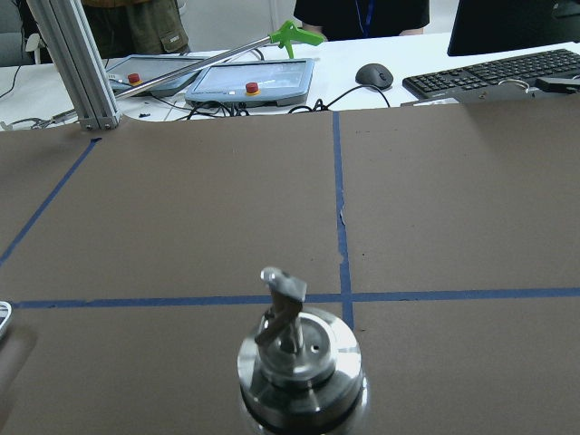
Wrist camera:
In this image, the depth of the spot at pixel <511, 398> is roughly 31.5 cm.
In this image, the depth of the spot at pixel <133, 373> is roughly 35.8 cm.
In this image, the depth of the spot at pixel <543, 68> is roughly 95.8 cm.
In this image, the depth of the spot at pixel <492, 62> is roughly 101.6 cm.
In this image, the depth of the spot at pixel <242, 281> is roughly 42.9 cm.
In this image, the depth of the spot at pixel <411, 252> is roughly 44.2 cm.
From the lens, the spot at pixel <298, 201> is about 52.4 cm away.
